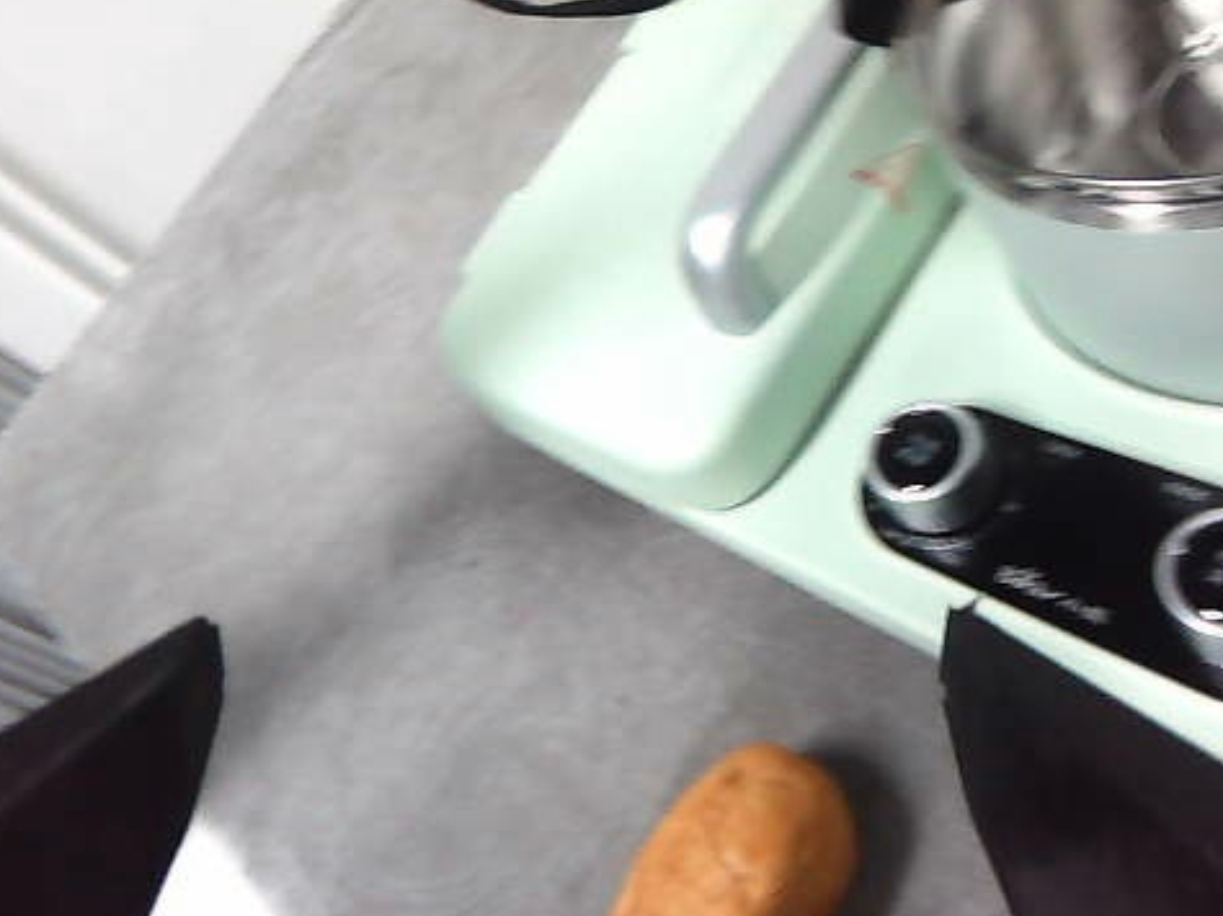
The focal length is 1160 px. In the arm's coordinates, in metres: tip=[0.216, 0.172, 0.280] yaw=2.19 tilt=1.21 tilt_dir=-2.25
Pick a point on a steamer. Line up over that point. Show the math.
Steamer: at (1180, 145)
Going straight down, the gripper lands: below the picture
Gap right in the picture ≈ 0.088 m
Gap up in the picture ≈ 0.195 m
Picture right, in the arm's axes = (cos(yaw), sin(yaw)) = (cos(2.19), sin(2.19)) = (-0.580, 0.814)
Picture up, in the arm's axes = (-sin(yaw), cos(yaw)) = (-0.814, -0.580)
Move = gap right × picture right + gap up × picture up = 0.088 × (-0.580, 0.814) + 0.195 × (-0.814, -0.580) = (-0.210, -0.041) m
Target = tip + move = (0.216, 0.172) + (-0.210, -0.041) = (0.006, 0.131) m
Distance to move = √((-0.210)² + (-0.041)²) = 0.214 m
Lined up before the move (within 0.02 m)? 0.214 ≥ 0.02, so no
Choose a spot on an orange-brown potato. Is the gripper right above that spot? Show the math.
Orange-brown potato: at (728, 914)
Going straight down, the gripper lands: below the picture
Gap right in the picture ≈ -0.092 m
Gap up in the picture ≈ 0.046 m
Picture right, in the arm's axes = (cos(yaw), sin(yaw)) = (cos(2.19), sin(2.19)) = (-0.580, 0.814)
Picture up, in the arm's axes = (-sin(yaw), cos(yaw)) = (-0.814, -0.580)
Move = gap right × picture right + gap up × picture up = -0.092 × (-0.580, 0.814) + 0.046 × (-0.814, -0.580) = (0.016, -0.102) m
Target = tip + move = (0.216, 0.172) + (0.016, -0.102) = (0.232, 0.070) m
Distance to move = √(0.016² + (-0.102)²) = 0.103 m
Lined up (within 0.02 m)? 0.103 ≥ 0.02, so no
